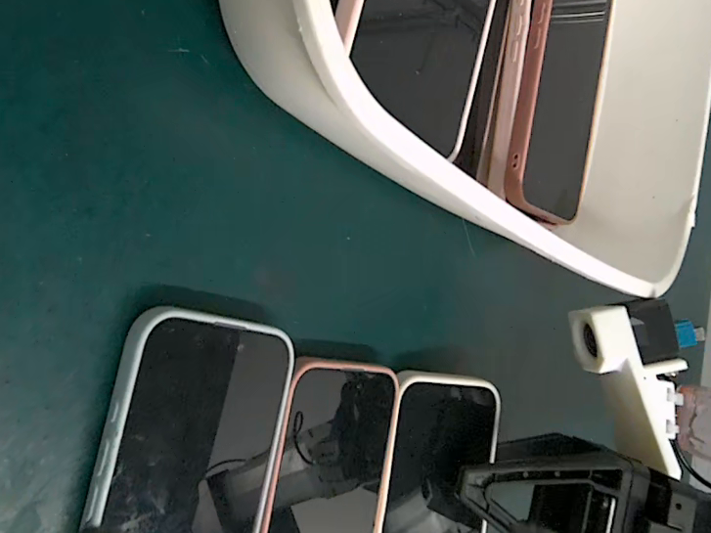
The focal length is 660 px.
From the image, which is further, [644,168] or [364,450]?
[644,168]

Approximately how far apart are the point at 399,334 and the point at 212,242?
0.125 m

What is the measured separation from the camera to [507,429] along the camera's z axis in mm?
428

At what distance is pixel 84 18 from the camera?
20.2cm

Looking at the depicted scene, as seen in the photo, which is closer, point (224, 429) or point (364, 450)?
point (224, 429)

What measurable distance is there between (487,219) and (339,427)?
0.378 feet

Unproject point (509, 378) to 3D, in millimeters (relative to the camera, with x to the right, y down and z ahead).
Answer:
(94, 64, 424)

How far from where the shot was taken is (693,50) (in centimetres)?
43.5

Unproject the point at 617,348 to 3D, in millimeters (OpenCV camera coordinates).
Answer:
(122, 35, 322)

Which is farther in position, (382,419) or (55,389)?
(382,419)

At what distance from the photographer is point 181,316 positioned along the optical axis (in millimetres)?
235

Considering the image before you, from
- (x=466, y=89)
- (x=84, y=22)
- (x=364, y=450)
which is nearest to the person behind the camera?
(x=84, y=22)

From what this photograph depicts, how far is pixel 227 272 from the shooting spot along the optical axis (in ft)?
0.843

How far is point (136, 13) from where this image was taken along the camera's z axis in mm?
215

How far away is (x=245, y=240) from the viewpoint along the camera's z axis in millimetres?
261

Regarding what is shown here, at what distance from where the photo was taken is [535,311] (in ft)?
1.454

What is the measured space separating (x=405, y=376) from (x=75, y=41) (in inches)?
8.32

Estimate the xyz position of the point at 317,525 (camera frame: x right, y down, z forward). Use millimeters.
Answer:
(-18, 104, 297)

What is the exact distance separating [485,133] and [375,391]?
0.150 m

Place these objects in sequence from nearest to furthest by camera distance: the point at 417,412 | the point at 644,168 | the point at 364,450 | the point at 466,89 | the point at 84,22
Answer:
the point at 84,22 → the point at 466,89 → the point at 364,450 → the point at 417,412 → the point at 644,168

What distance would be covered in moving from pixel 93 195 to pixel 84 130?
0.020 metres

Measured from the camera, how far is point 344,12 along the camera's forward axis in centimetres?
21.6

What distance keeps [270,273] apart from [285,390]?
0.045 m
